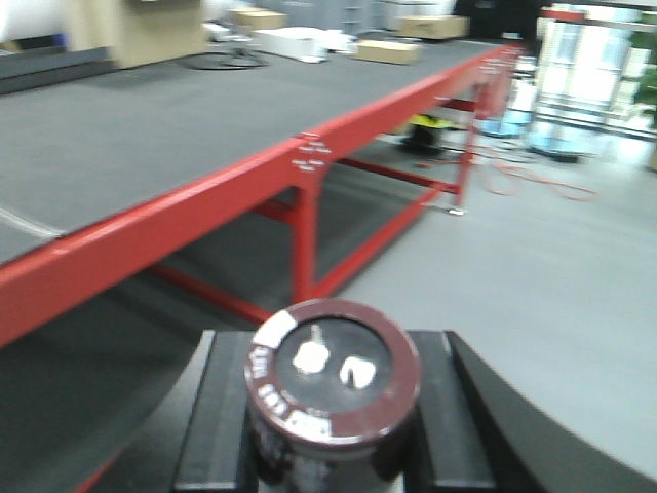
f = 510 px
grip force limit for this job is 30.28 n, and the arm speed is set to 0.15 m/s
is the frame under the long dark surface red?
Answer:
yes, it's red
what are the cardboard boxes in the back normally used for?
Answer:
storing or shipping things
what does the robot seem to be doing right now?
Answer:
holding a round part
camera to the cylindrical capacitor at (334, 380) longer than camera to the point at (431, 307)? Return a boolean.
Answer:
False
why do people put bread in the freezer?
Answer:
freezing it keeps it from going stale or moldy for longer.
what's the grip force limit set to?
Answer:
the grip force limit is 30.28 n.
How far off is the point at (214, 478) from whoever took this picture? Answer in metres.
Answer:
Approx. 0.081 m.
